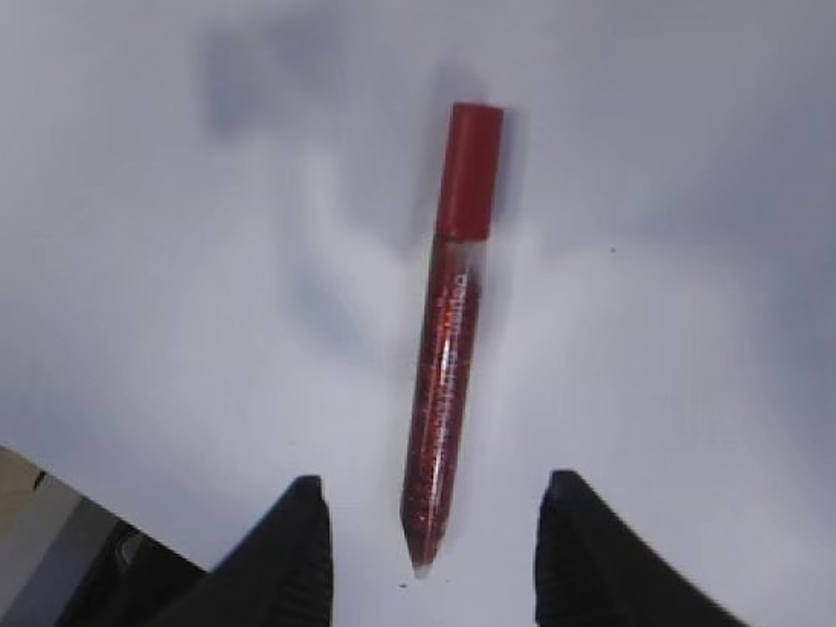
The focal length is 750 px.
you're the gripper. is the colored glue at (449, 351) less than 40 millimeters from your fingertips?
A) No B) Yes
A
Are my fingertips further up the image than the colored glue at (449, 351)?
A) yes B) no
B
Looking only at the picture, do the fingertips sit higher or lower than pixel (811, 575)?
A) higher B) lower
A
